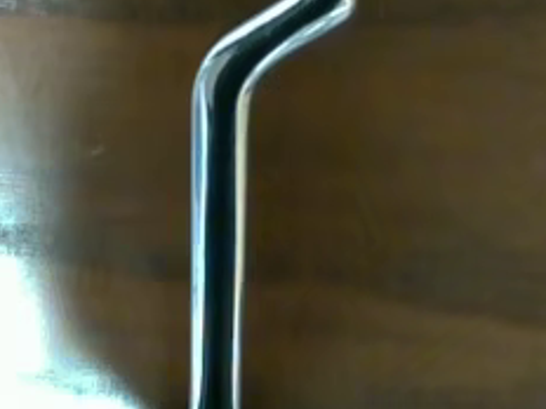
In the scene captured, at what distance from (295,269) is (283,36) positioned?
1.07 inches

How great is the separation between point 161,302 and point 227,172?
0.059ft

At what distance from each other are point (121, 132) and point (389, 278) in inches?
1.42

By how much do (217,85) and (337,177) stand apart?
17 mm

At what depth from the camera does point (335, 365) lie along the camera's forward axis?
3.78 inches

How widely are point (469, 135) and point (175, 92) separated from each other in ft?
0.109

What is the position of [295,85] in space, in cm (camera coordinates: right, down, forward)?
(0.2, -1.3, 8.4)

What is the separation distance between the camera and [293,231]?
90 millimetres

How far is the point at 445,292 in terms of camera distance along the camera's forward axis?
0.094 m

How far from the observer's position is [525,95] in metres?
0.087

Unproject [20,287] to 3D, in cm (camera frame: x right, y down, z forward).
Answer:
(-3.1, 1.0, 9.0)

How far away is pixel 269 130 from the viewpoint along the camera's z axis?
86 millimetres

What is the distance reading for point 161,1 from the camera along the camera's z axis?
3.17 inches

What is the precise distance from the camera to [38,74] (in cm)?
8.2

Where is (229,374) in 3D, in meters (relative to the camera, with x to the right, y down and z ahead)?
(-0.006, 0.021, 0.095)

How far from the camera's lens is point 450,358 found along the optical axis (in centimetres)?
9.7

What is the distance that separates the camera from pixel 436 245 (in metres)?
0.092

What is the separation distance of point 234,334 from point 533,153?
0.040 metres
